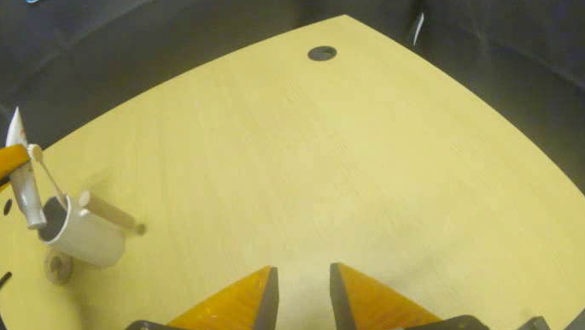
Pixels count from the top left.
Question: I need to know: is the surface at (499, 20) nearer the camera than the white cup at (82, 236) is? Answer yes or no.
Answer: no

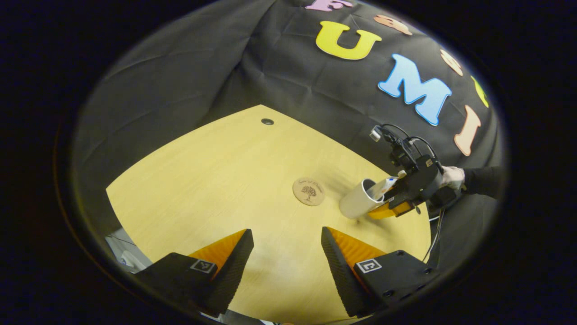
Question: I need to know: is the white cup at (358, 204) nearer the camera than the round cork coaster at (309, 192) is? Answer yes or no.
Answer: yes

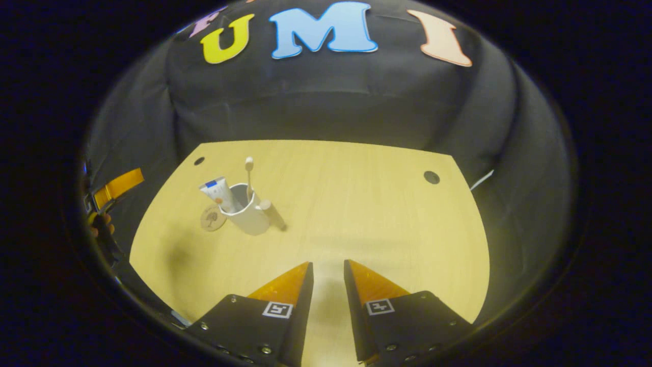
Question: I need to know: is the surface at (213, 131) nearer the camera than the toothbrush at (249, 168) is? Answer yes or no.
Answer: no

